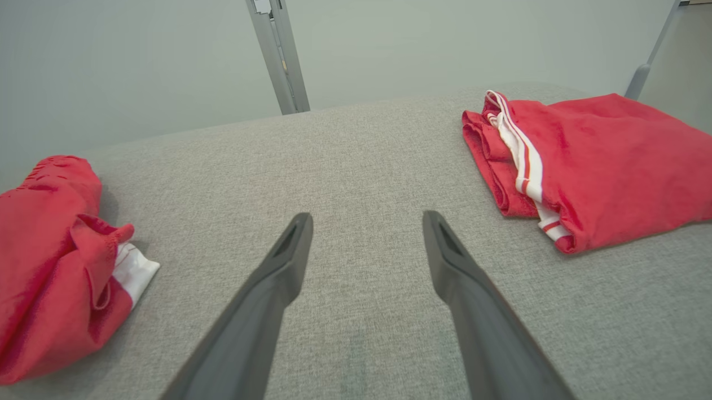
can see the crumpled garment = Yep
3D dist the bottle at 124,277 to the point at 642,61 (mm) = No bottle in view
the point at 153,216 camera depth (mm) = 243
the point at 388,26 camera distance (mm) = 614
